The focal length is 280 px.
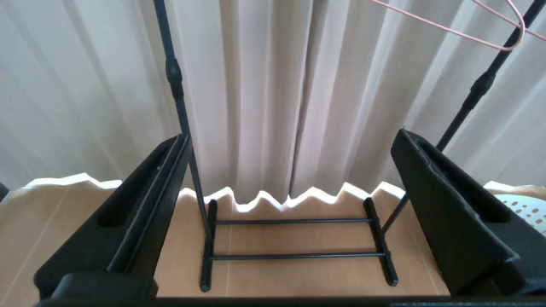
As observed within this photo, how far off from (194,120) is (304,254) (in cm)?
71.7

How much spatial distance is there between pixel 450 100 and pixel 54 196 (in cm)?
181.9

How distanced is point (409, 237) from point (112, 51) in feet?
4.546

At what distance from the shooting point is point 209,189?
134.0cm

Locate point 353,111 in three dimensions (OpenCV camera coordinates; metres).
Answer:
(0.298, -0.151, 1.007)

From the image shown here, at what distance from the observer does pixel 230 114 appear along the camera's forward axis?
1001 mm

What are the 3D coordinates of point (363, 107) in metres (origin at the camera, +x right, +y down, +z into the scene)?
(0.340, -0.169, 1.021)

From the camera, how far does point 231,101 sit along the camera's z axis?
0.954m

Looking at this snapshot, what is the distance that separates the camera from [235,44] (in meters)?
0.805

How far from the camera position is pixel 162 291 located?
107.8cm

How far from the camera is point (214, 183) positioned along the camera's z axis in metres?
1.310

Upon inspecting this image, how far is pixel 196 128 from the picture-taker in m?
1.033

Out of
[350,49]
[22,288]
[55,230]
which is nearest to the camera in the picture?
[350,49]

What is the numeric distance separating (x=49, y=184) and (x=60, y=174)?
136 mm

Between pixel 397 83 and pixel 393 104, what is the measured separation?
87 millimetres

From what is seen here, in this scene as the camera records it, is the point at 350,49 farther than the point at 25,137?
No

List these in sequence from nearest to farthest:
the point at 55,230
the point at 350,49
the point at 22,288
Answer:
1. the point at 350,49
2. the point at 22,288
3. the point at 55,230

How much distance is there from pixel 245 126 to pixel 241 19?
380 mm

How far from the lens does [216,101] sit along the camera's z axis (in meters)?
0.962

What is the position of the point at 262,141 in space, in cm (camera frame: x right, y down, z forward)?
(-3.5, -4.6, 113.4)

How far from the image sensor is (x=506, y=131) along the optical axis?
1.122m

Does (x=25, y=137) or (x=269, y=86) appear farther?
(x=25, y=137)

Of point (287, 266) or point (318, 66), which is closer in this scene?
point (318, 66)
